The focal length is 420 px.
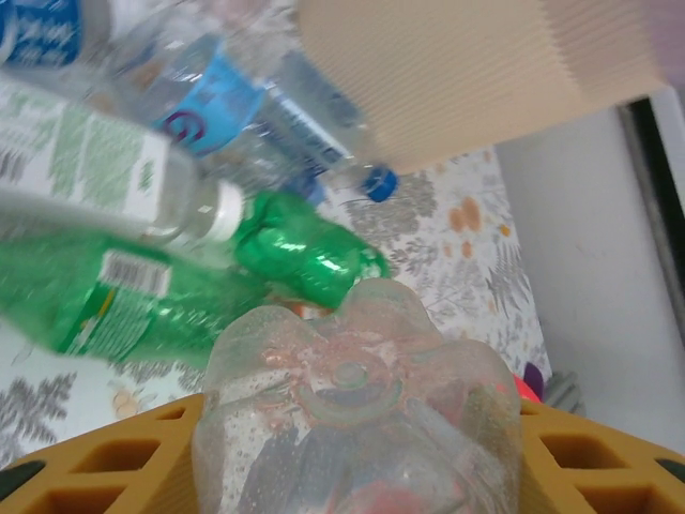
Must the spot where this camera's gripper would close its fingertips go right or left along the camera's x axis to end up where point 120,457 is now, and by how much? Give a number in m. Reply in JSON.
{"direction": "left", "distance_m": 0.039}

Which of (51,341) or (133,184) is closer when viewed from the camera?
(51,341)

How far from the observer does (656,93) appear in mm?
580

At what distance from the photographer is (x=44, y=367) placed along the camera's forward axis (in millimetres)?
215

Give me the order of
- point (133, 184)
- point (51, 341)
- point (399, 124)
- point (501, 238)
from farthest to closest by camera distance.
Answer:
point (501, 238)
point (399, 124)
point (133, 184)
point (51, 341)

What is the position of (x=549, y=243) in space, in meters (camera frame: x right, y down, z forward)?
(0.371, -0.024, 0.735)

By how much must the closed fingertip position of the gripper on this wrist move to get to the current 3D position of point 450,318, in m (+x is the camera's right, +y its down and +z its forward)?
(0.123, 0.033, 0.375)

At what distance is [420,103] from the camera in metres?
0.329

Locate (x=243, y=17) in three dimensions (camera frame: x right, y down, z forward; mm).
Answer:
(-79, -201, 351)

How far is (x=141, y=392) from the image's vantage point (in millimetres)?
244

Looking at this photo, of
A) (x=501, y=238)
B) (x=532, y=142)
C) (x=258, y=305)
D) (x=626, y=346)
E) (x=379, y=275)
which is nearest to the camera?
(x=258, y=305)

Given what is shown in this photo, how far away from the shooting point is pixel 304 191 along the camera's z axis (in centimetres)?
32.6

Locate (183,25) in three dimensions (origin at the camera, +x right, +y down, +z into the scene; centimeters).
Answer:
(-8.7, -13.1, 23.5)

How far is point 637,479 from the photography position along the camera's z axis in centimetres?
5.7

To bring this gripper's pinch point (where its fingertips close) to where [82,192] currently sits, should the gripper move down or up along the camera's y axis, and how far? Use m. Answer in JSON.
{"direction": "up", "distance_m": 0.067}

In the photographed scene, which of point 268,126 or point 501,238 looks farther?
point 501,238

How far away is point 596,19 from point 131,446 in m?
0.298

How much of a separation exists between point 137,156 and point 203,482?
20.8 centimetres

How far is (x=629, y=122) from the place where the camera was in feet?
2.047

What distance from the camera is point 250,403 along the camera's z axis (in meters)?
0.064

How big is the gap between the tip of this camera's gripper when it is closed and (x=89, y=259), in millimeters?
150

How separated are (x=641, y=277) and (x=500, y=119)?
492 mm

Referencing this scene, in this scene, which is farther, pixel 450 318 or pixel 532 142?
pixel 532 142

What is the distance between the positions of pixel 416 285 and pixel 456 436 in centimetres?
38.4

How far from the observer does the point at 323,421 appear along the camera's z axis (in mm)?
60

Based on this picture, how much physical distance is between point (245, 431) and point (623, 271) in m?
0.756

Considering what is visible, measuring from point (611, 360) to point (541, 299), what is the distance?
0.144 m
